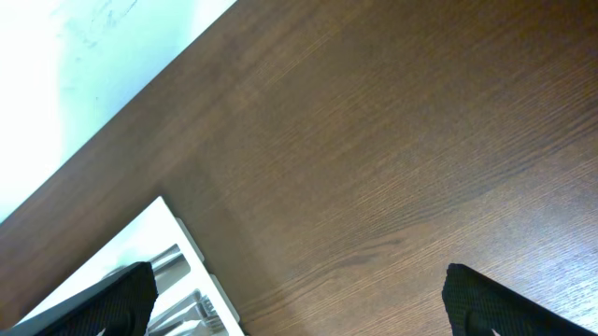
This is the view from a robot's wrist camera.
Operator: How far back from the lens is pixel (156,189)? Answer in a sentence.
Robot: The camera is 50 cm from pixel (156,189).
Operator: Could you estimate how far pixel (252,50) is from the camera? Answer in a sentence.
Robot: The camera is 45 cm from pixel (252,50).
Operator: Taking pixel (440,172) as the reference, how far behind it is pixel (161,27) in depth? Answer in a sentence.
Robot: I'd say 6 cm.
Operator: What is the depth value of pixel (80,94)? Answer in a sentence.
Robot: The camera is 45 cm from pixel (80,94).
